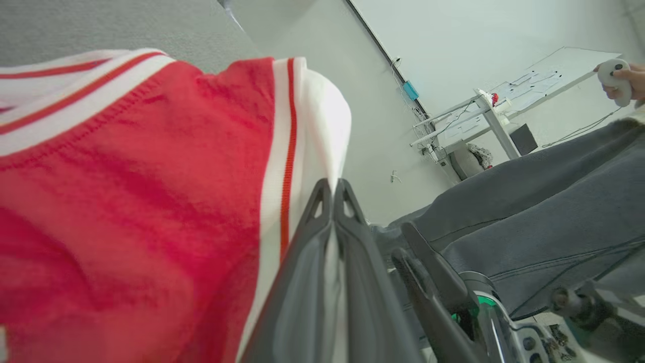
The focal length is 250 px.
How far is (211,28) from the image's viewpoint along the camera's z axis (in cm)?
32.7

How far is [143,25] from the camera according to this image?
23.3 centimetres

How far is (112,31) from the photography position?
20.1 cm

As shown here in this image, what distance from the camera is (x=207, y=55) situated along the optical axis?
0.947 feet

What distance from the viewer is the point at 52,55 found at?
15.5 centimetres

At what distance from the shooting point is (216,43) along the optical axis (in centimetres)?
31.7

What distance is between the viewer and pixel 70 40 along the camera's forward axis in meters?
0.170

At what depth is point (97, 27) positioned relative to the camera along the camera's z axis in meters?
0.192
